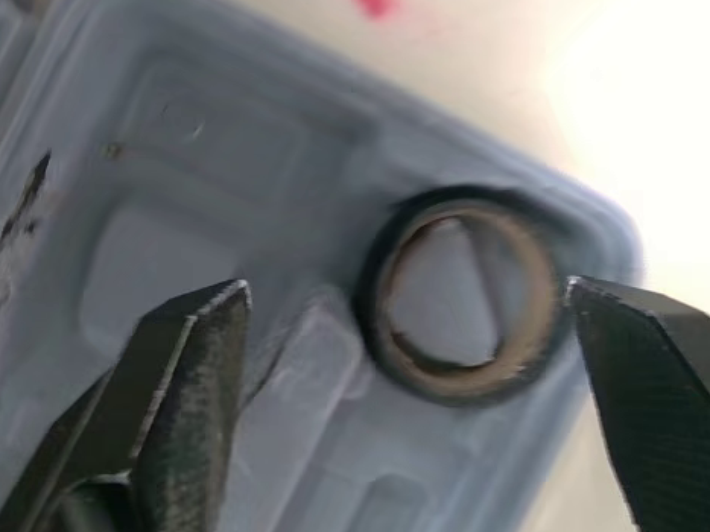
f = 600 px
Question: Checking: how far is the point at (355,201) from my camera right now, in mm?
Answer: 117

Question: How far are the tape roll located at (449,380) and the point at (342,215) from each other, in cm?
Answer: 3.9

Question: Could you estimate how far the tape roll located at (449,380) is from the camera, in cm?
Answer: 11.7

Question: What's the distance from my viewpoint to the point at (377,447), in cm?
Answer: 12.1

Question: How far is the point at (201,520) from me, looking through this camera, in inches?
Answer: 2.9

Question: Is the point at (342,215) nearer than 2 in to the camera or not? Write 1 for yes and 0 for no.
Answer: 0

